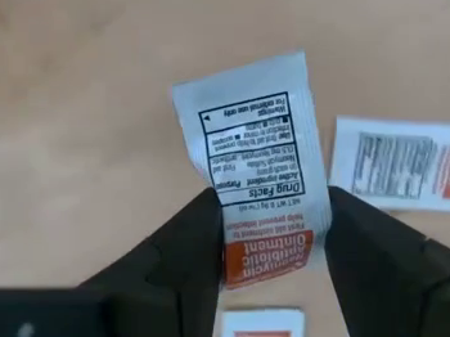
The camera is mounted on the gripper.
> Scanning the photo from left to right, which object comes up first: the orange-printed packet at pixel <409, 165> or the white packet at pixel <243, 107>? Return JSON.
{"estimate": "the white packet"}
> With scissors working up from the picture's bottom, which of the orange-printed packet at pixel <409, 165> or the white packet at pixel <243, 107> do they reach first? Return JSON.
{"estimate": "the orange-printed packet"}
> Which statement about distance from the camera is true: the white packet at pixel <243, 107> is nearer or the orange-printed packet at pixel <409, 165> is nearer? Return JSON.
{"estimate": "the white packet is nearer"}
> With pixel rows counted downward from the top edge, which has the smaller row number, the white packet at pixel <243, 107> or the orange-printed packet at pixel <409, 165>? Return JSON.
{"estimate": "the white packet"}
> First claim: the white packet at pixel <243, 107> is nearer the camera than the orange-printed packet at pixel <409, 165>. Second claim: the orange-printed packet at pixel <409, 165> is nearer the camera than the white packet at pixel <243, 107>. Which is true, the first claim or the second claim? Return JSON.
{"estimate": "the first claim"}
